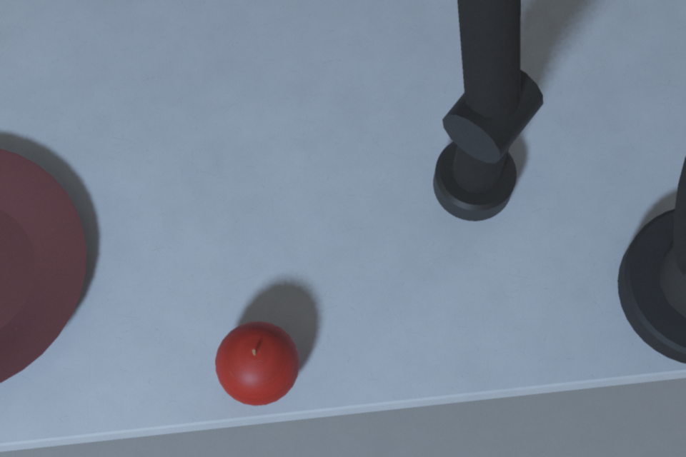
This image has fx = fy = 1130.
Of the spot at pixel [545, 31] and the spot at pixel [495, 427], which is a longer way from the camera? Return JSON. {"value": "spot at pixel [495, 427]"}
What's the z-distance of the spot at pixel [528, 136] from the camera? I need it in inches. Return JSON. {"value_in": 43}
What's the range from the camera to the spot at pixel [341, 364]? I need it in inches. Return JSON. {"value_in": 40}
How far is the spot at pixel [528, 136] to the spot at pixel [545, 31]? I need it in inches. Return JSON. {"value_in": 5}
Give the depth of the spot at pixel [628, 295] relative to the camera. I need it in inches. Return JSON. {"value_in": 40}
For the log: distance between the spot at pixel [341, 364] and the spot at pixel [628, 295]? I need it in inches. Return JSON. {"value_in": 10}
